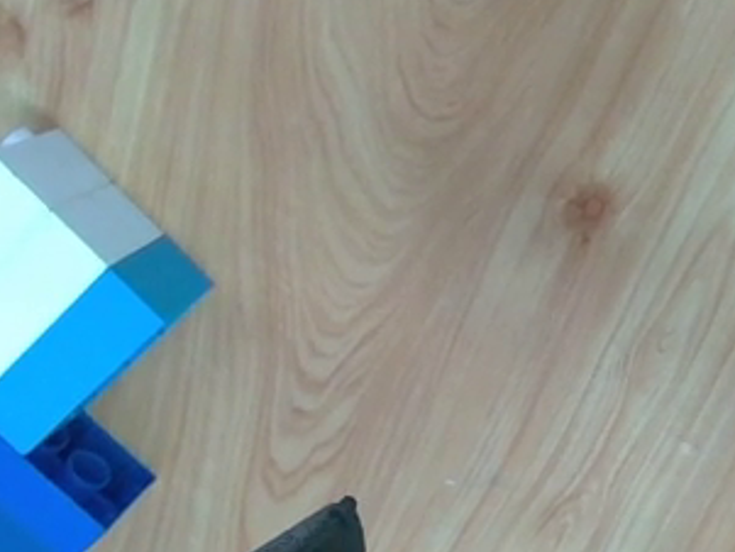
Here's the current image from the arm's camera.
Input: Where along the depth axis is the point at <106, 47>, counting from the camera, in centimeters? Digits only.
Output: 30.8
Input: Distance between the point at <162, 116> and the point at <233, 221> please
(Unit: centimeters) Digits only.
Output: 3.2
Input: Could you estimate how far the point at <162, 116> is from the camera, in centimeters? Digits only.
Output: 30.9
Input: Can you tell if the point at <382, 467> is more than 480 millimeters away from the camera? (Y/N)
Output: N
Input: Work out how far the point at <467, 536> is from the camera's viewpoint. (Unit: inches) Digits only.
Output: 12.8
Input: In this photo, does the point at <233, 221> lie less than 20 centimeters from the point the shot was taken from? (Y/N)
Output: N
